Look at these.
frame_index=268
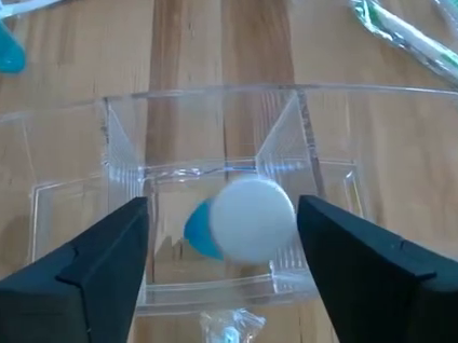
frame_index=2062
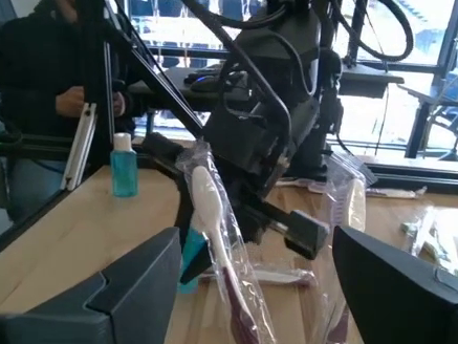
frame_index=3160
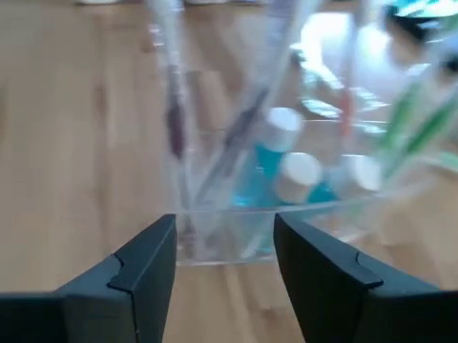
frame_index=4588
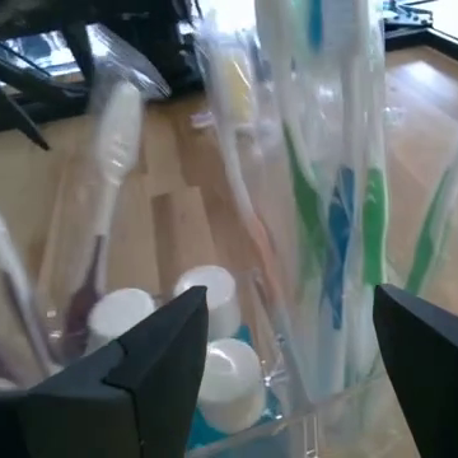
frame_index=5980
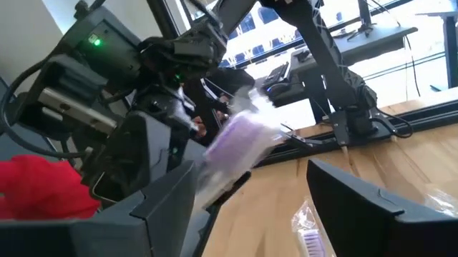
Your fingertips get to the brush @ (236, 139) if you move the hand 0.9 cm left, 1.9 cm up and 1.0 cm back.
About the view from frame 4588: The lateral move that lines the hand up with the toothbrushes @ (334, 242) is 1.7 cm right.
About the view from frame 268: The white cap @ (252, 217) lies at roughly 8.4 cm from the camera.
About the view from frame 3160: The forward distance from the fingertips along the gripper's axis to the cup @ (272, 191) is 7.9 cm.
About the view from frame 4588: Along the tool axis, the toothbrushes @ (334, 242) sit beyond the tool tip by 4.8 cm.
